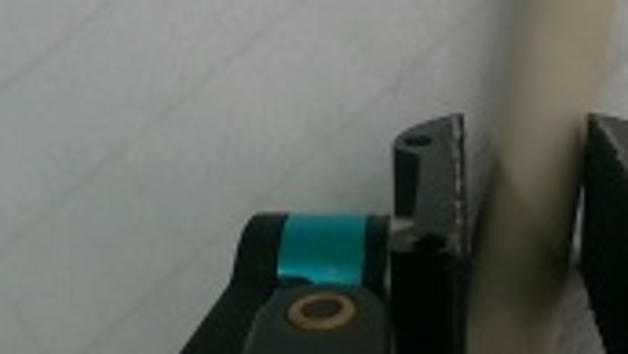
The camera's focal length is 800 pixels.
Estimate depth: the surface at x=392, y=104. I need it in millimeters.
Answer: About 115 mm.
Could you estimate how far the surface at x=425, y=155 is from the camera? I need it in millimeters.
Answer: About 84 mm.
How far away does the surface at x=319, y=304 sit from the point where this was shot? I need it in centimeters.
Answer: About 6.6 cm.
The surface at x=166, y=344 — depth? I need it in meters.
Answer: About 0.115 m.
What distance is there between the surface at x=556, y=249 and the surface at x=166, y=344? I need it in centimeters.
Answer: About 5.6 cm.
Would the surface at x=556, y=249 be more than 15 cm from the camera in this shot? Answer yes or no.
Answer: No.
